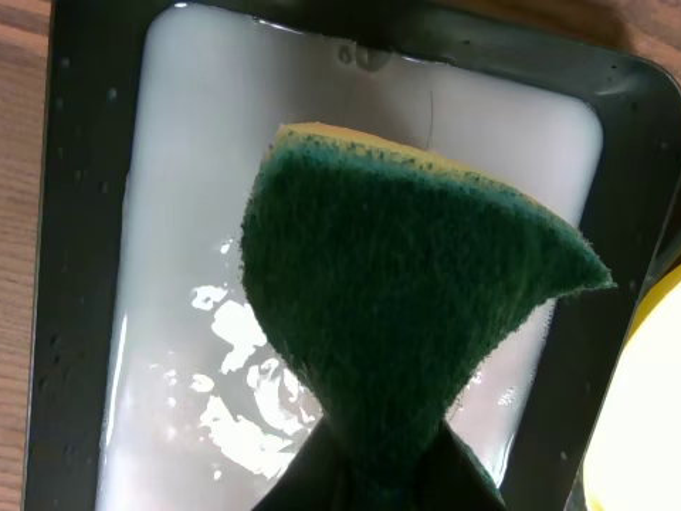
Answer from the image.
[request] Can you tell how far the spot at pixel (97, 277) is from the camera, in centimeters?
[reply] 17.7 cm.
[request] i need the depth for the spot at pixel (273, 444)
Use centimeters.
[reply] 20.0 cm.
[request] Tell me which of the spot at pixel (650, 385) and the spot at pixel (176, 114) is more distant from the lens.
[reply] The spot at pixel (650, 385).
[request] distance from the spot at pixel (650, 385) to the spot at pixel (132, 356), in centimeters?
[reply] 22.3 cm.
[request] What's the depth of the spot at pixel (132, 356) in this frame, in centimeters?
[reply] 18.9 cm.
